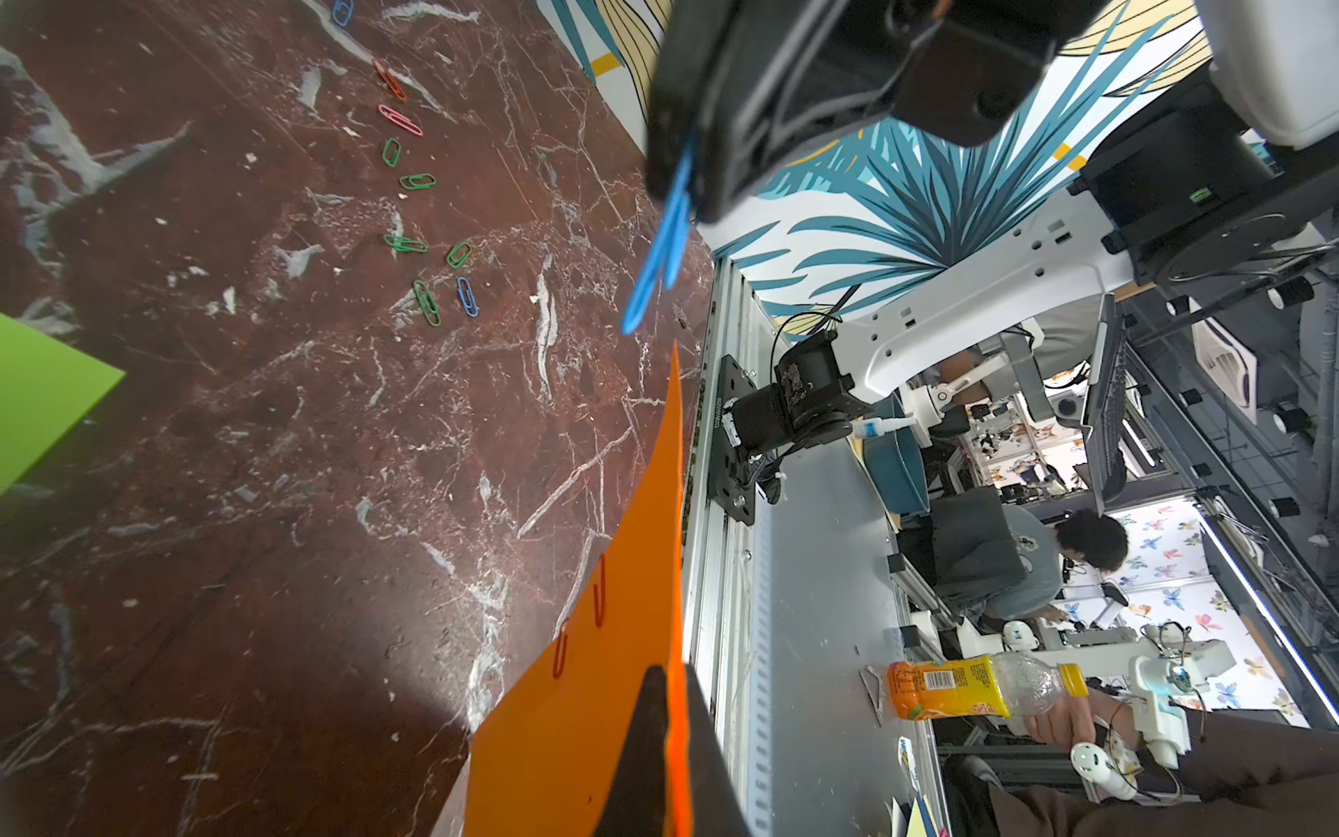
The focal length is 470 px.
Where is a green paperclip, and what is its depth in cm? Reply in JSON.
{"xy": [420, 289], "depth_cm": 28.3}
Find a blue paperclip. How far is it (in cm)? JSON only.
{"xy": [462, 283], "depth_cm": 31.0}
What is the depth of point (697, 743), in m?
0.072
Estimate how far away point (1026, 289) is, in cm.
33.0
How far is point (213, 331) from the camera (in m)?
0.197
